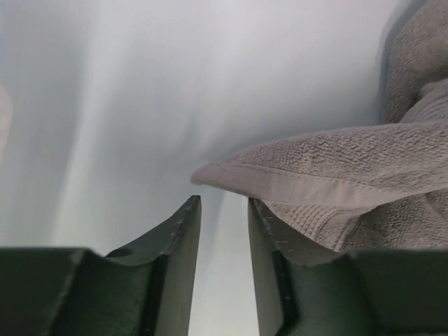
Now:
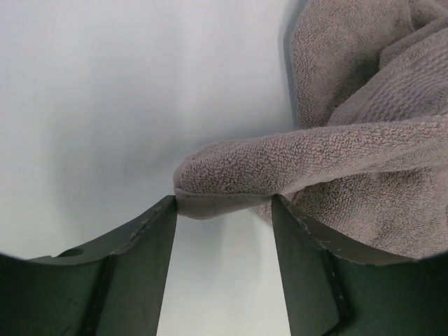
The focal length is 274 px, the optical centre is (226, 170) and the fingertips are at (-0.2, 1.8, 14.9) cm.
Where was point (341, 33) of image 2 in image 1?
[445, 45]
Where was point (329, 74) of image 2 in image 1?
[423, 81]
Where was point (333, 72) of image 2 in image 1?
[427, 80]
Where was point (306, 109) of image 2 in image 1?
[389, 108]
